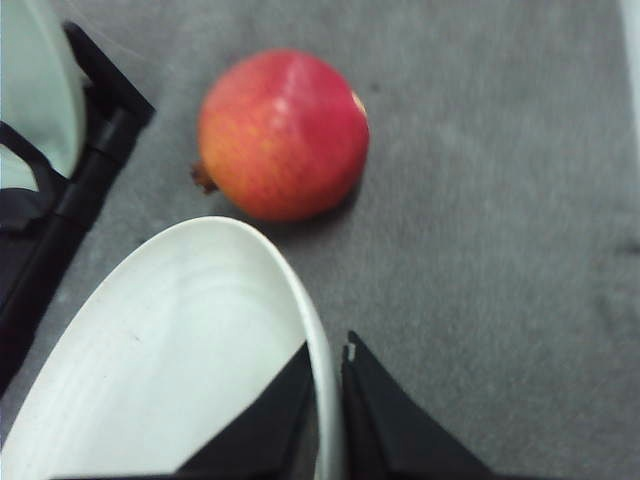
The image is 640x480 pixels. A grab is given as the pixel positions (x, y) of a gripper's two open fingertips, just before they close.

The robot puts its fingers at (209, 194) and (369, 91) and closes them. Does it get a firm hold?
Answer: Yes

